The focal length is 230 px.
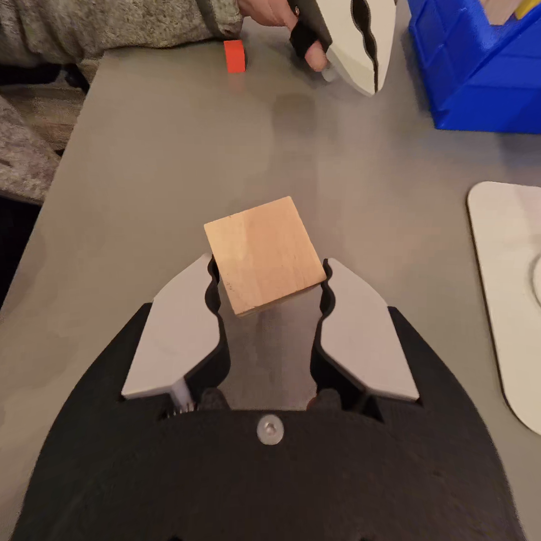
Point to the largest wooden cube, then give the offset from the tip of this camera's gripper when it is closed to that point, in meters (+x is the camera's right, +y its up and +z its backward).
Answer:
(263,254), offset (-0.004, 0.001, 0.027)

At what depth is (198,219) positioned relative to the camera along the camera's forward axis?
0.699 ft

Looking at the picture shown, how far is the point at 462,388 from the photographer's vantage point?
0.063 metres

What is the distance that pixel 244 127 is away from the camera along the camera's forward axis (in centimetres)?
24.9

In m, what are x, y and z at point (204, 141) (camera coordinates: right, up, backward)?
(-0.070, 0.137, -0.241)

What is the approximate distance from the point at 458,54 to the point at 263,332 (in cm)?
30.7

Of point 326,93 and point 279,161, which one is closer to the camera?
point 279,161

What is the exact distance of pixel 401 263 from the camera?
8.24 inches

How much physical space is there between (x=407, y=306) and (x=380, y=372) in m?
0.157

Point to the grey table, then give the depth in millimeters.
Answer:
(175,146), 236 millimeters

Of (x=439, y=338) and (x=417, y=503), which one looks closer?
(x=417, y=503)

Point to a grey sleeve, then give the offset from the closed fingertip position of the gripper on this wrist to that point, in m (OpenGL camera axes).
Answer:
(102, 26), offset (-0.186, 0.263, -0.106)

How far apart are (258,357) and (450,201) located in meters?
0.245

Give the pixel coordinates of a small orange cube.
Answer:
[234, 56]

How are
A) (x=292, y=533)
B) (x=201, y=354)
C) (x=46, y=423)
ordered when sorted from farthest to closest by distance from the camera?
(x=46, y=423) > (x=201, y=354) > (x=292, y=533)

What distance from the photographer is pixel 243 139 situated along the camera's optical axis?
244 millimetres

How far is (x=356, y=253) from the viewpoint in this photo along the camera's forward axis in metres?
0.210

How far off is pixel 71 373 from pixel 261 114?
30.0cm

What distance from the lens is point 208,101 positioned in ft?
0.844

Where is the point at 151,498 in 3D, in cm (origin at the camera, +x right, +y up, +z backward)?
(-2.1, -4.1, -4.1)

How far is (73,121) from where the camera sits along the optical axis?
47.81 inches
